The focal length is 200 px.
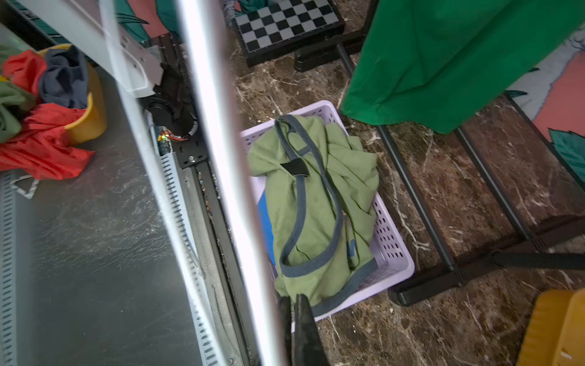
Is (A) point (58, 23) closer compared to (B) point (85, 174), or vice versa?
(A) point (58, 23)

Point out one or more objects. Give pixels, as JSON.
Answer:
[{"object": "wire", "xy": [221, 159]}]

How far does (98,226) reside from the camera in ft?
1.490

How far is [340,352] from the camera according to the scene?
37.3 centimetres

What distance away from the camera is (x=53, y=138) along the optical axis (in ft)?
1.415

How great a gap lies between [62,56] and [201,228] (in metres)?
0.493

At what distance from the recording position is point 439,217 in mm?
429

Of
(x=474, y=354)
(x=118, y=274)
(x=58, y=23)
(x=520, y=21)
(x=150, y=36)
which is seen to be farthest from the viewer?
(x=150, y=36)

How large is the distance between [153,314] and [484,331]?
623mm

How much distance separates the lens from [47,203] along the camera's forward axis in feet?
1.556

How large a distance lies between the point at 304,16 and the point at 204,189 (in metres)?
0.513

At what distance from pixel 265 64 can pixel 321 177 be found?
1.253 ft

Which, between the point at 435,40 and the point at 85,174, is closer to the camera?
the point at 435,40

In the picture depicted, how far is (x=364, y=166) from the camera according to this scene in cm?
34.4

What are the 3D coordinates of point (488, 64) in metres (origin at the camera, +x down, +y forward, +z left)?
(-0.191, 0.338, -0.329)

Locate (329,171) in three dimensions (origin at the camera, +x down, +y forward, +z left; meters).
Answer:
(-0.028, 0.367, -0.070)

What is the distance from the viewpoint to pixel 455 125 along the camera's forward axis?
436 mm

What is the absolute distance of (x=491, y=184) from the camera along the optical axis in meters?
0.422
